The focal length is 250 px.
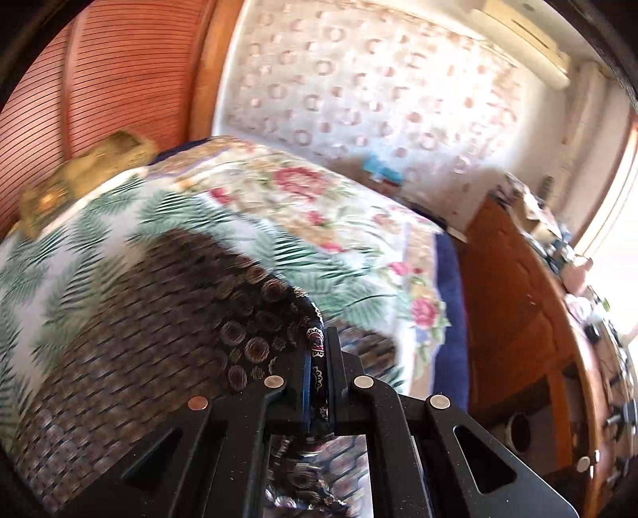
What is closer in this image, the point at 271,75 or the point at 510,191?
the point at 510,191

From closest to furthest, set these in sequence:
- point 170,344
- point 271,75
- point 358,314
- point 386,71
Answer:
point 170,344, point 358,314, point 386,71, point 271,75

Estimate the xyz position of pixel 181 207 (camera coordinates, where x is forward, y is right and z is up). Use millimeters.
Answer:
(305, -190, 91)

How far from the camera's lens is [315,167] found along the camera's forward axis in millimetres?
1258

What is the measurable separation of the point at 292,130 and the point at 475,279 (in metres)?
1.75

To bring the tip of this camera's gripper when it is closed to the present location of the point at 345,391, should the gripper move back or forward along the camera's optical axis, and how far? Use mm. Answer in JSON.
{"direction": "back", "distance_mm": 50}

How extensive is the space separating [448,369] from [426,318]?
0.578 feet

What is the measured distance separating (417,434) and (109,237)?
1.141ft

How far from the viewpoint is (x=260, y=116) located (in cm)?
175.1

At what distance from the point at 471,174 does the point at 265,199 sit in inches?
60.77

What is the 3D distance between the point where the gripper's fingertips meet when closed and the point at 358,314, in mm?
140

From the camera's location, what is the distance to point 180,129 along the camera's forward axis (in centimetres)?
103.1

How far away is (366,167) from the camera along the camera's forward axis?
1666 millimetres

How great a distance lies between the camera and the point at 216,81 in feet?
5.00

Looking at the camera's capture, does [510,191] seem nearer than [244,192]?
No

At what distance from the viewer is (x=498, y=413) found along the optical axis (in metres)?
0.77

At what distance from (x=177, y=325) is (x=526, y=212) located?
1.65 metres

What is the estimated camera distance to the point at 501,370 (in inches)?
34.25

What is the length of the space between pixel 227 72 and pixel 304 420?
2.42 meters

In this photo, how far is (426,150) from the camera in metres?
1.55

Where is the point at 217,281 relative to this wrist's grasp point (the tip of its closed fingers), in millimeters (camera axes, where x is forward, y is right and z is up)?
(63, -82, 29)

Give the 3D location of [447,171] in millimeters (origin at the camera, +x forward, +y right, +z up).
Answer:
(1567, 969, 753)

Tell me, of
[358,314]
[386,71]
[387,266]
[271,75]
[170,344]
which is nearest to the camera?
[170,344]

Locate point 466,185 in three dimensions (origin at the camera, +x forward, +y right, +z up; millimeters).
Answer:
(1567, 1130, 662)

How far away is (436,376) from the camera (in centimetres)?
55.8

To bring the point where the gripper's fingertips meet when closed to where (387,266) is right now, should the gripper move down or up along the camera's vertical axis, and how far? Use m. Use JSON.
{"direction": "up", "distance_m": 0.059}
